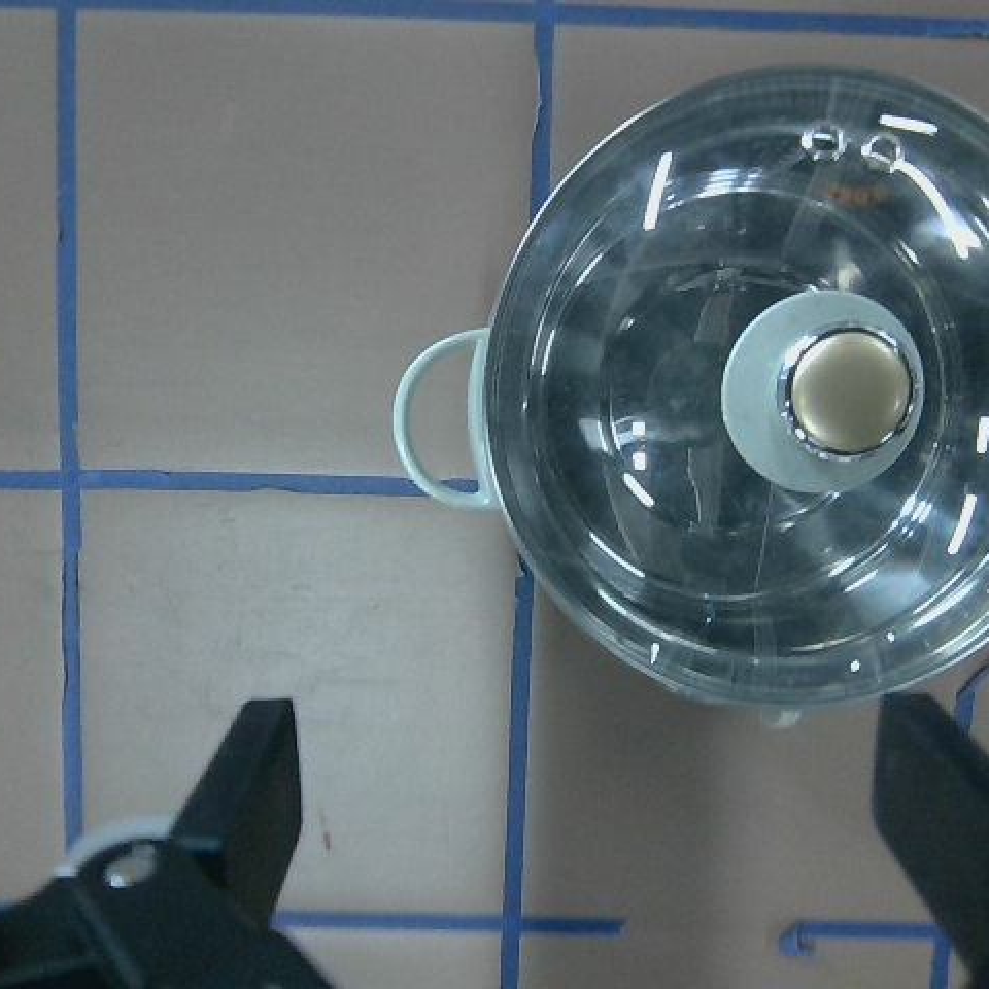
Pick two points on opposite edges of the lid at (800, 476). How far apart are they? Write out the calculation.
True span ≈ 23.8 cm
Edges: (800, 71), (800, 705)
Apparent span = 705 − 71 = 634 px
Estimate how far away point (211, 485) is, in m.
0.496
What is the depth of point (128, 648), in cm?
50.7
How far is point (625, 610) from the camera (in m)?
0.384
